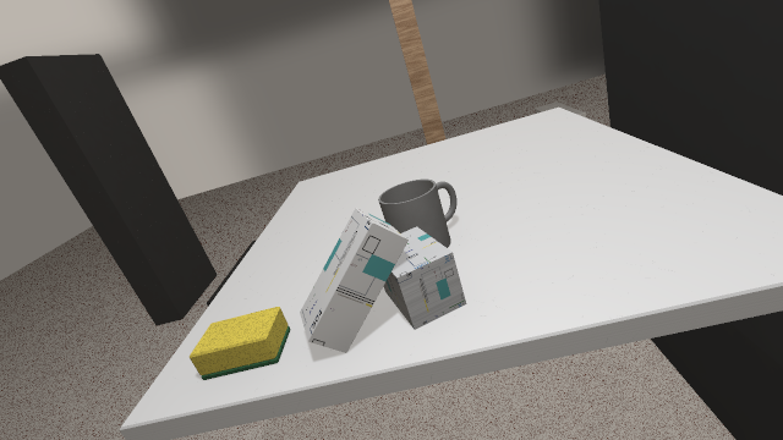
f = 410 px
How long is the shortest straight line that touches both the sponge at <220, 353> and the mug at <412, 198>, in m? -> 0.172
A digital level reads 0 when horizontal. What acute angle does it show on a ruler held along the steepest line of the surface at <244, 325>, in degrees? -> 0
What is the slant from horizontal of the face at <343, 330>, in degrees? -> 90
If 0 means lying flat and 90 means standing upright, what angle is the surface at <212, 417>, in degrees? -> 89
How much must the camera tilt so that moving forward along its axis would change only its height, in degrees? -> 68
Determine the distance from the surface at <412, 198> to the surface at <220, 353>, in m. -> 0.318
